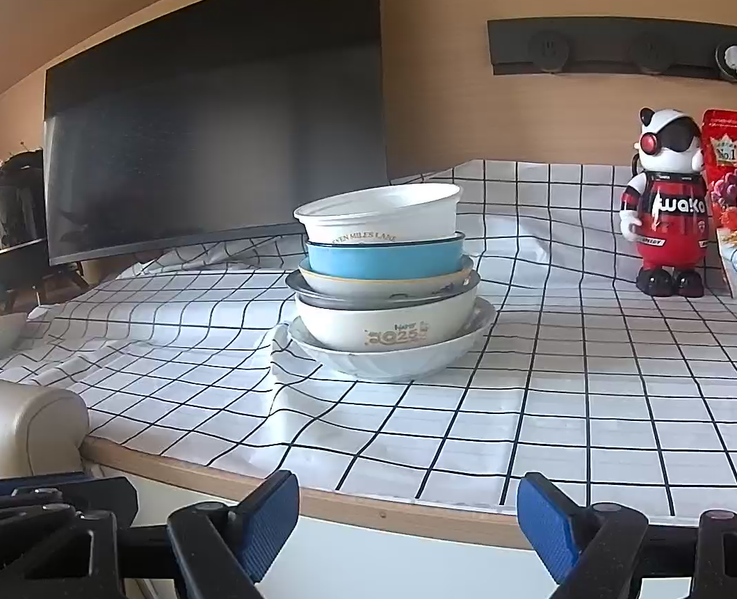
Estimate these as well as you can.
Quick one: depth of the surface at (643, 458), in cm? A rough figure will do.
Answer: Roughly 26 centimetres from the viewpoint.
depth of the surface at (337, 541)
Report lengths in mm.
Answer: Maybe 263 millimetres.
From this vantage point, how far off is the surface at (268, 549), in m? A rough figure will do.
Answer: 0.10 metres or so.
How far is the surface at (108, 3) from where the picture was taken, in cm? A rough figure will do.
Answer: Roughly 86 centimetres.
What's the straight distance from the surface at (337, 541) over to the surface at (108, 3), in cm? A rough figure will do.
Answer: approx 111 centimetres
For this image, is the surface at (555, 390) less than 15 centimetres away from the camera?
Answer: no
